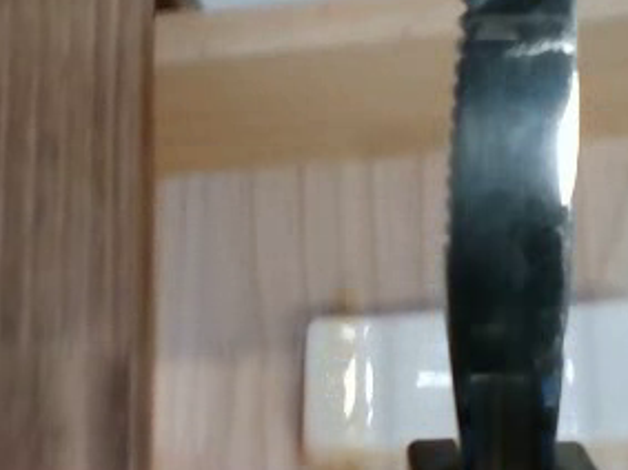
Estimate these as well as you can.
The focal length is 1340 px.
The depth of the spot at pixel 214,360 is 43.6 cm.
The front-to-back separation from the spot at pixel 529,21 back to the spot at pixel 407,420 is 25.6 cm.
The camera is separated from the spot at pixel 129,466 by 31.8 cm.
